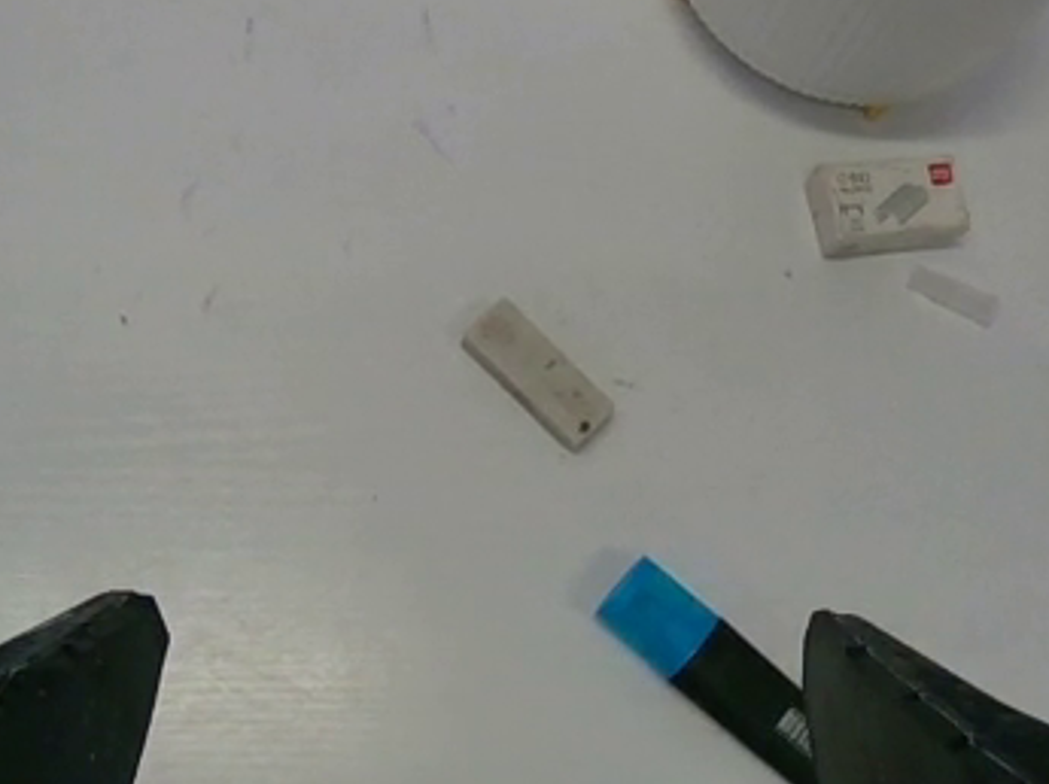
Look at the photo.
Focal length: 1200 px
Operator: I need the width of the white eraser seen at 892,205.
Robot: 0.032 m
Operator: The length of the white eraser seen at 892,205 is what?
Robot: 0.056 m
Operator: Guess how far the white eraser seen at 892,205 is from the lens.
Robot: 0.430 m
